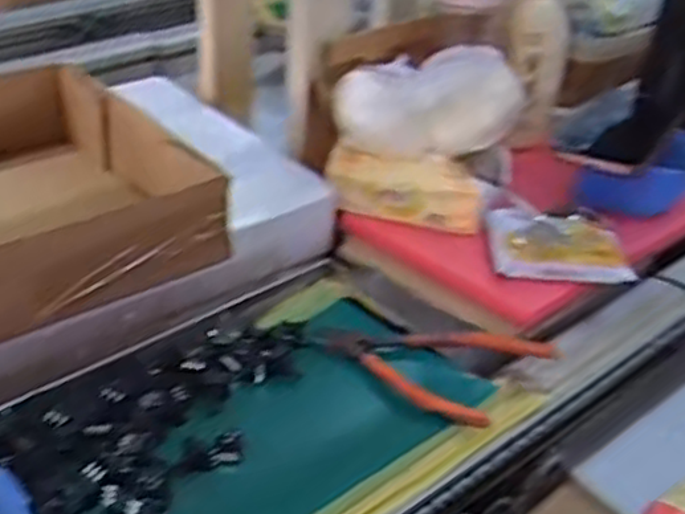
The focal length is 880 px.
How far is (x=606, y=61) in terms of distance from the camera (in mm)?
947

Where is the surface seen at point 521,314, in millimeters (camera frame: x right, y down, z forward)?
(128, 42, 648)

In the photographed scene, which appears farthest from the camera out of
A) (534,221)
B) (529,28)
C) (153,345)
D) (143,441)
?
(529,28)

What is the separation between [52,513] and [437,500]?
8.99 inches

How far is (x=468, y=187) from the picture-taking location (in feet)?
2.367

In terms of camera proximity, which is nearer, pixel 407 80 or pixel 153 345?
pixel 153 345

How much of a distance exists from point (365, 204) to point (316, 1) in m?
0.171

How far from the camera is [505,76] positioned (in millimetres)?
705

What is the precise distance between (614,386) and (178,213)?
339 mm

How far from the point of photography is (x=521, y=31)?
88.5 cm

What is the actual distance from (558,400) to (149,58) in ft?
2.708

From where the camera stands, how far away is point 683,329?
704 millimetres

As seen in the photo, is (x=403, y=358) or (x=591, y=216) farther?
(x=591, y=216)

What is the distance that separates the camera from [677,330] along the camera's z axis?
0.692m

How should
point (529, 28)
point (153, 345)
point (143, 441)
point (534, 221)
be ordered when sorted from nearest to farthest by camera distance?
1. point (143, 441)
2. point (153, 345)
3. point (534, 221)
4. point (529, 28)

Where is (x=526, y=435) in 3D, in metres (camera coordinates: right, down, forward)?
(0.120, 0.118, 0.584)

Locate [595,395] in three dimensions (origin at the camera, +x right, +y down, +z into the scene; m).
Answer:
(0.177, 0.098, 0.632)

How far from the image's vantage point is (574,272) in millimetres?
659

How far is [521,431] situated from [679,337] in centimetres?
19.7

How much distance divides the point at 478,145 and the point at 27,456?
455 mm

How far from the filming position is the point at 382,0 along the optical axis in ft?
3.464

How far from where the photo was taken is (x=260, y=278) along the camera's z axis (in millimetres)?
733
